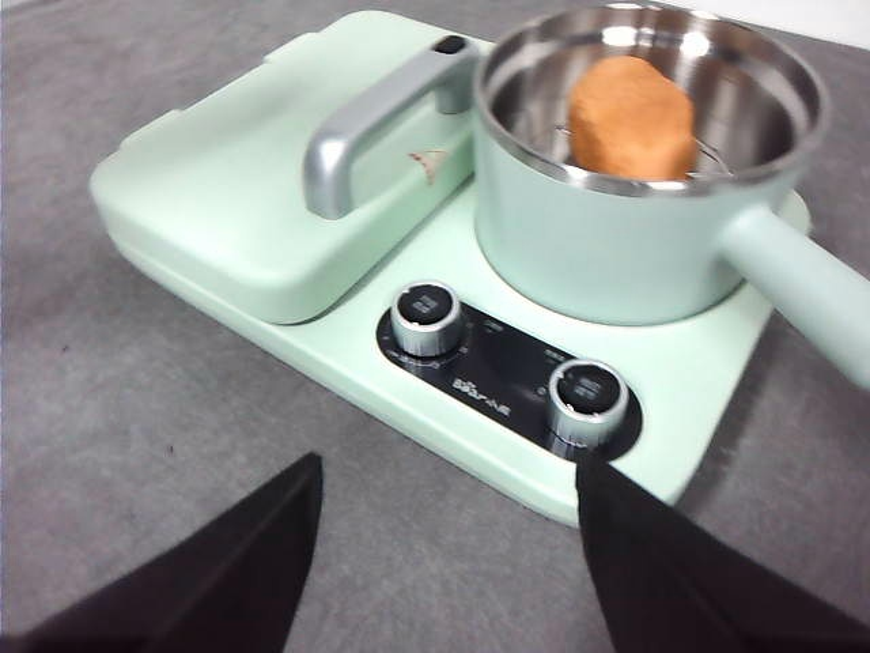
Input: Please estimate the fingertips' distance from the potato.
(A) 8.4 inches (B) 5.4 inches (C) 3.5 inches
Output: (A) 8.4 inches
